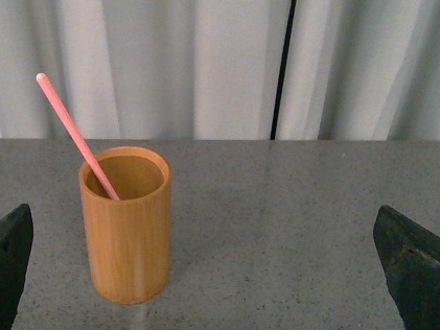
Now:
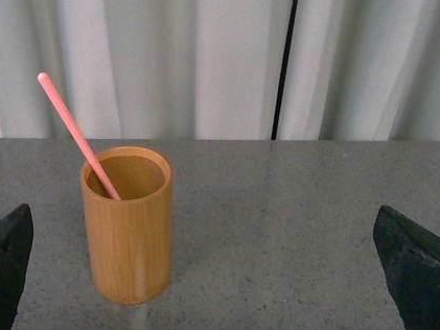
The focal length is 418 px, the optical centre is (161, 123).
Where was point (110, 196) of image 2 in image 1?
[108, 196]
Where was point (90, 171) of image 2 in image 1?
[89, 171]
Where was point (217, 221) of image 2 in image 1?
[216, 221]
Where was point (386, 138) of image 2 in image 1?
[384, 137]
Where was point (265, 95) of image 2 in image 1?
[264, 95]
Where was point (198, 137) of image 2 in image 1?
[196, 137]
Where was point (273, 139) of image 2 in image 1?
[272, 139]
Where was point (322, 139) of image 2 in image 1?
[321, 139]
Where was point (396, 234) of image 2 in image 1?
on the gripper
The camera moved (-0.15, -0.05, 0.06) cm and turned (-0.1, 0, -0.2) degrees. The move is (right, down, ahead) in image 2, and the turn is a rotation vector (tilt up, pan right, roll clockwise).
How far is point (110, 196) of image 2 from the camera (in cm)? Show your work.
In image 1: (108, 196)
Lens distortion: small
Corrected for the turn = (108, 196) rotated by (0.1, 0, 0.2) degrees = (108, 195)
Shift in x = 108 - 110 = -2 px, too small to triangulate
Depth by eye ≈ 38.5 cm
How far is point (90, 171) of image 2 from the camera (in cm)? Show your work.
In image 1: (89, 171)
Lens distortion: small
Corrected for the turn = (89, 171) rotated by (0.1, 0, 0.2) degrees = (89, 170)
Shift in x = 89 - 90 = -1 px, too small to triangulate
Depth by eye ≈ 36.8 cm
